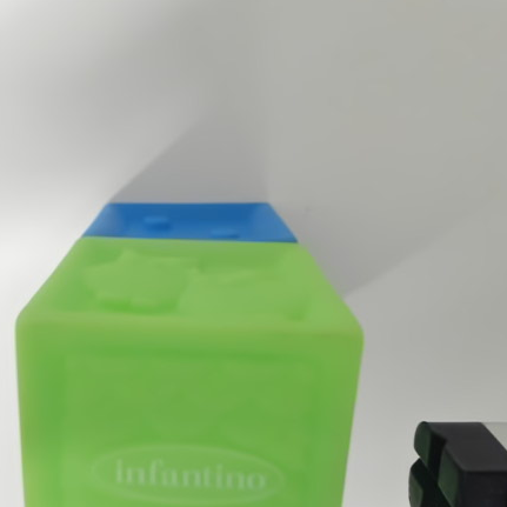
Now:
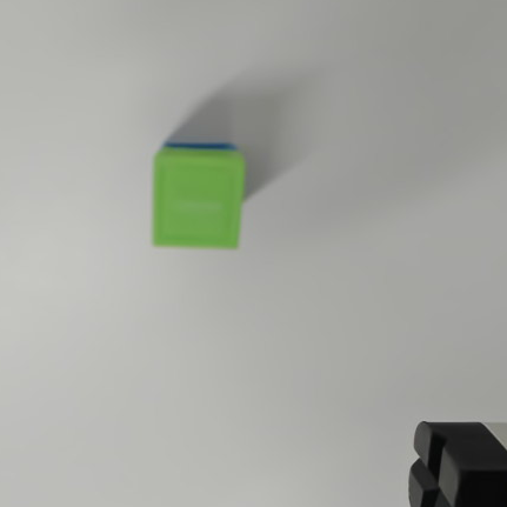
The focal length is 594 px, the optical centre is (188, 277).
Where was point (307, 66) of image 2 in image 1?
[459, 18]
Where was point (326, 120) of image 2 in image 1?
[497, 150]
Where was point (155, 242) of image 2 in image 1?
out of view
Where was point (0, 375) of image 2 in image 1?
out of view
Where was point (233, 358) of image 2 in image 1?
out of view
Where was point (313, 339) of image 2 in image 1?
out of view
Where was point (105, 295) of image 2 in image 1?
out of view
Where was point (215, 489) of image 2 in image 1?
out of view
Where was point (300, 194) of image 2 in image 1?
[424, 317]
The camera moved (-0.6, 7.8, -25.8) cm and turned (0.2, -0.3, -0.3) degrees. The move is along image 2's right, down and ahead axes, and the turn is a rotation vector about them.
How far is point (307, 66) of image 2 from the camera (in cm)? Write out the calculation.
In image 1: (459, 18)
Lens distortion: small
With the camera's turn undone = (459, 18) rotated by (-0.2, 0.3, 0.3) degrees = (464, 21)
Parallax in x = 464 − 307 = 157 px
Pixels from centre = 464 − 188 = 276 px
Depth = (focal length × move right − pixels from centre × move ahead) / parallax = (594 × (-0.6) − 276 × (-25.8)) / 157 = (-356.4 − (-7120.8)) / 157 = 6764.4 / 157 = 43.1 cm
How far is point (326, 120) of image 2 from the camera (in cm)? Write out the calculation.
In image 1: (497, 150)
Lens distortion: small
With the camera's turn undone = (497, 150) rotated by (-0.2, 0.3, 0.3) degrees = (501, 153)
Parallax in x = 501 − 326 = 175 px
Pixels from centre = 501 − 188 = 313 px
Depth = (focal length × move right − pixels from centre × move ahead) / parallax = (594 × (-0.6) − 313 × (-25.8)) / 175 = (-356.4 − (-8075.4)) / 175 = 7719 / 175 = 44.1 cm
